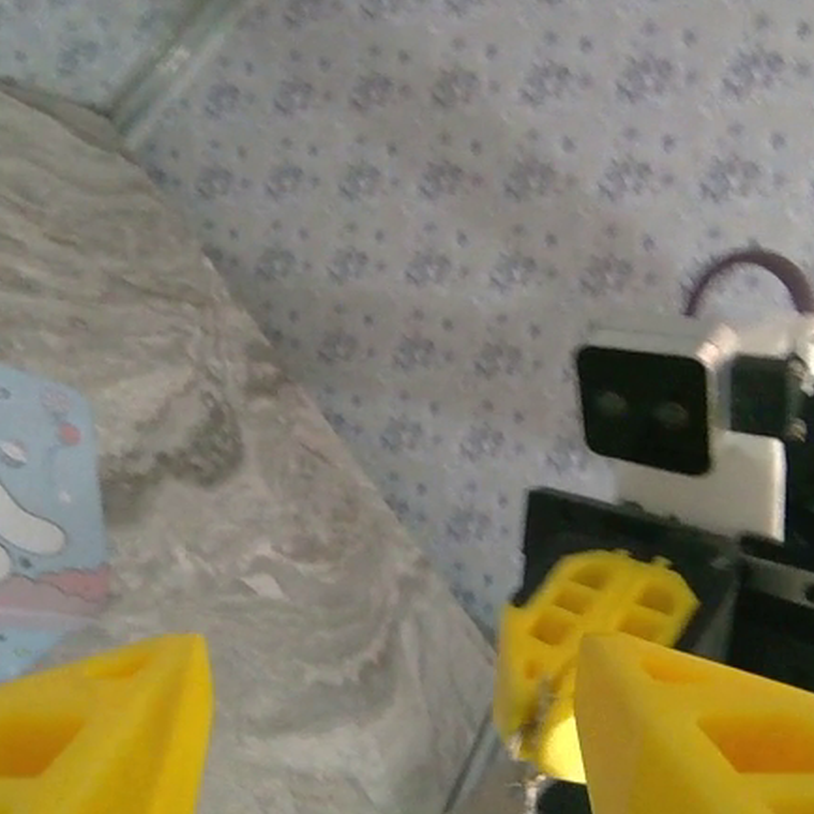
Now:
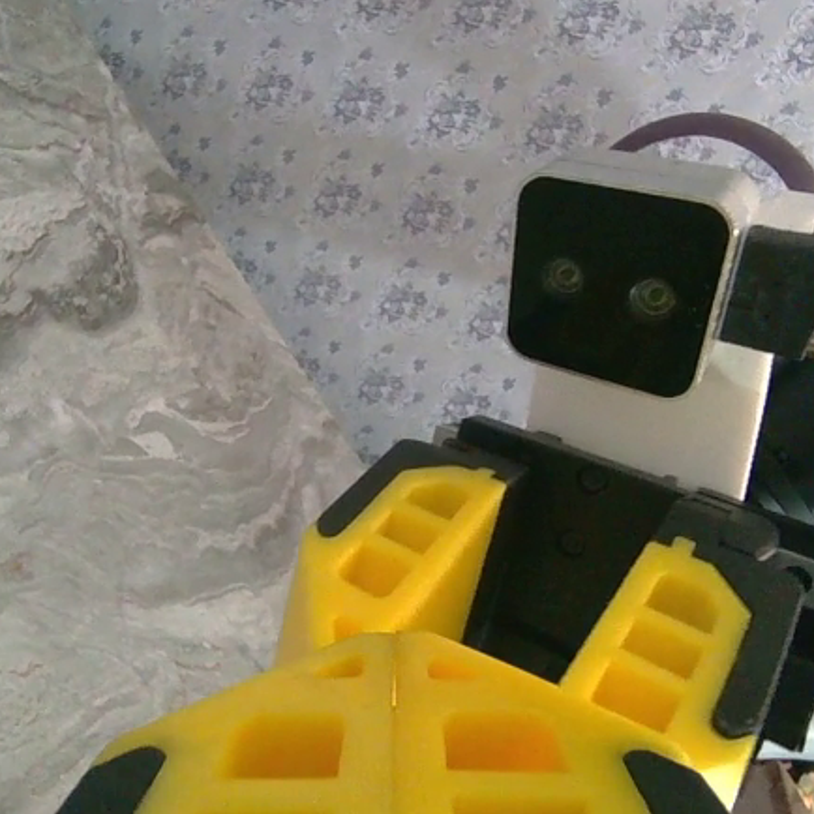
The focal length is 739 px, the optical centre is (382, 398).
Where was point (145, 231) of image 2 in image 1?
[247, 396]
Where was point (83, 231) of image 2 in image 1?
[196, 400]
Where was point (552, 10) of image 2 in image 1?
[591, 174]
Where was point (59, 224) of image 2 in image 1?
[176, 395]
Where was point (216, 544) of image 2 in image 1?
[323, 678]
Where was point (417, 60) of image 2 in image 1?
[476, 229]
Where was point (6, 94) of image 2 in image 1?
[133, 293]
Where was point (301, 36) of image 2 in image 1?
[373, 219]
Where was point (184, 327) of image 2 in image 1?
[284, 478]
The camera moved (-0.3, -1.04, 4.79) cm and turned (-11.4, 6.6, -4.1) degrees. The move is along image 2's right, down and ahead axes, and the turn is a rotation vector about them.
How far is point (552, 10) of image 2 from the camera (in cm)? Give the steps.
In image 1: (591, 174)
Lens distortion: small
With the camera's turn undone = (591, 174) rotated by (11.4, -6.6, 4.1) degrees = (536, 24)
Disparity in x = 536 - 552 = -16 px
Pixels from centre = 536 - 382 = 154 px
Depth = (focal length * move right - pixels from centre * move ahead) / disparity = (739 * (-0.3) - 154 * 4.79) / (-16) = (-221.7 - 737.66) / (-16) = -959.36 / (-16) = 60.0 cm
